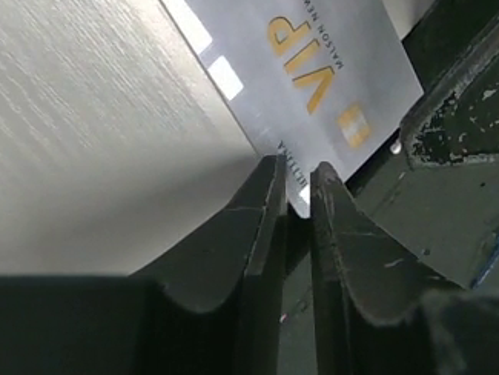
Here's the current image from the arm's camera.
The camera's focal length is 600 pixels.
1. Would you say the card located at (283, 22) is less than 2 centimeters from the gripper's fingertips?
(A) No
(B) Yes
A
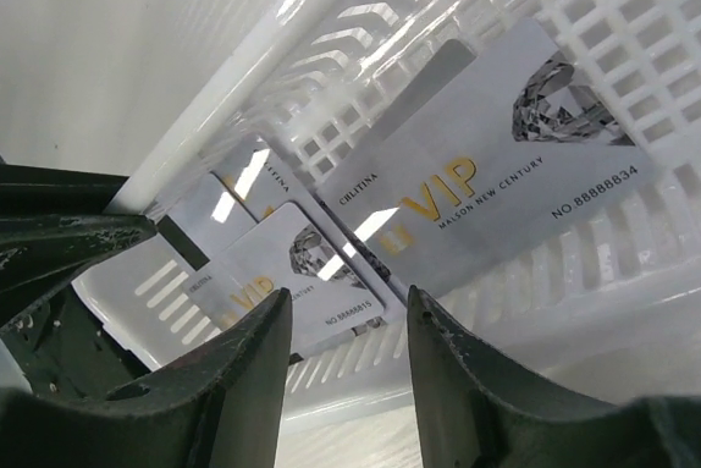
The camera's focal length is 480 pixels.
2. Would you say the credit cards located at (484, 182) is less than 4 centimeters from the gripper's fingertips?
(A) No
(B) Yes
A
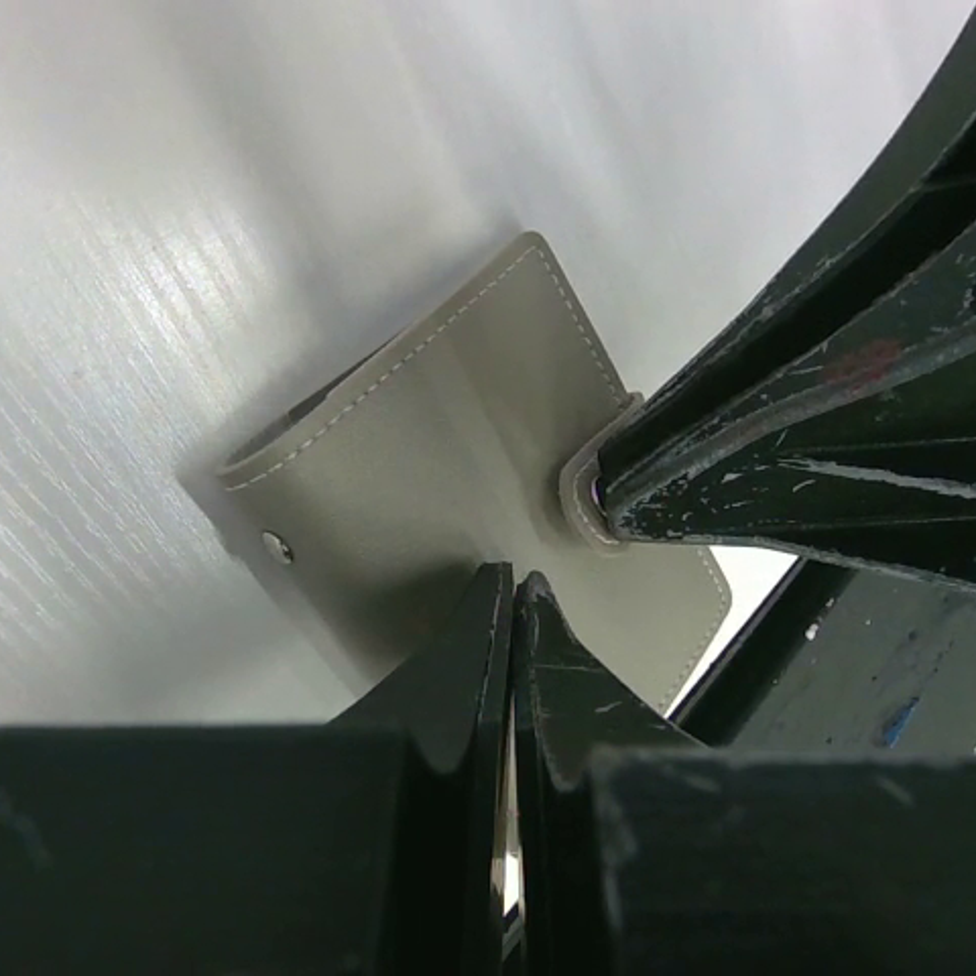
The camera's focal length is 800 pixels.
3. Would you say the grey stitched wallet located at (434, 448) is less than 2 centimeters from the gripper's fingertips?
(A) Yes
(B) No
B
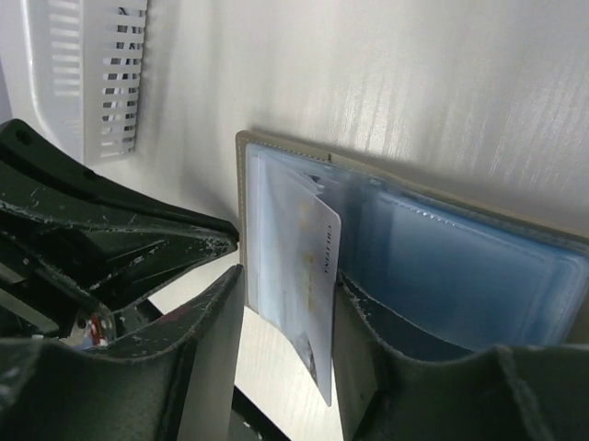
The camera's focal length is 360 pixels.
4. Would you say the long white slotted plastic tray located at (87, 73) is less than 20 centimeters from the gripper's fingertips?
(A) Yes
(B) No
A
